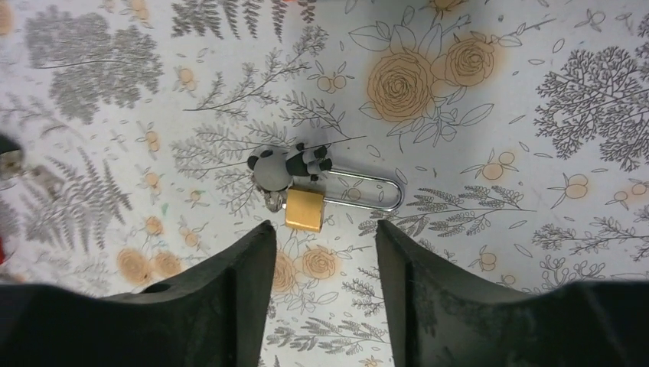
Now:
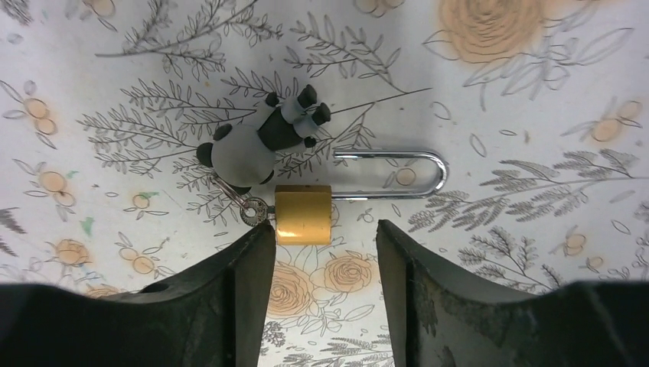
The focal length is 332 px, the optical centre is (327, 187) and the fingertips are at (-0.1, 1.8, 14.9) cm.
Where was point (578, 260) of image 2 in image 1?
[493, 276]
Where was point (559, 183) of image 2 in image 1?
[465, 209]
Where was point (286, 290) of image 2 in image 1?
[277, 271]
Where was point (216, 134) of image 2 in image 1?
[249, 159]
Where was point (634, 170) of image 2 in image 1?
[522, 204]
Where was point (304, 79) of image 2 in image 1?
[290, 127]
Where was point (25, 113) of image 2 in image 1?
[146, 139]
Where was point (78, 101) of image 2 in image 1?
[171, 133]
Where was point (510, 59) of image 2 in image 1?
[414, 120]
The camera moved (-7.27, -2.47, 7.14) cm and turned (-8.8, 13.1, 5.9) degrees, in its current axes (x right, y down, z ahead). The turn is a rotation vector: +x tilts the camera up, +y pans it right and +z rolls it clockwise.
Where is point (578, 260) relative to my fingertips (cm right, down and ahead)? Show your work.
Same point in image 1: (493, 276)
Lens distortion: small
Corrected for the turn = (493, 276) rotated by (8.8, -13.1, -5.9) degrees = (409, 206)
Shift in x = 409 - 578 = -169 px
Pixels from centre = 409 - 327 = 82 px
Depth = (focal length × move right - pixels from centre × move ahead) / shift = (332 × (-7.27) - 82 × 7.14) / (-169) = (-2413.64 - 585.48) / (-169) = -2999.12 / (-169) = 17.7 cm
Right of the camera ≈ 13.5 cm
Down from the camera ≈ 4.0 cm
Offset = (right, down, depth) - fingertips = (13.5, 4.0, 17.7) - (-0.1, 1.8, 14.9) = (13.6, 2.2, 2.8) cm
Is that point where the fingertips would close? no
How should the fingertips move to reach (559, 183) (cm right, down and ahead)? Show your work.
Same point in image 1: (465, 209)
Lens distortion: small
Corrected for the turn = (465, 209) rotated by (8.8, -13.1, -5.9) degrees = (382, 148)
Shift in x = 382 - 559 = -177 px
Pixels from centre = 382 - 327 = 55 px
Depth = (focal length × move right - pixels from centre × move ahead) / shift = (332 × (-7.27) - 55 × 7.14) / (-177) = (-2413.64 - 392.7) / (-177) = -2806.34 / (-177) = 15.9 cm
Right of the camera ≈ 11.3 cm
Down from the camera ≈ -0.2 cm
Offset = (right, down, depth) - fingertips = (11.3, -0.2, 15.9) - (-0.1, 1.8, 14.9) = (11.4, -2.0, 1.0) cm
Is that point where the fingertips would close? no
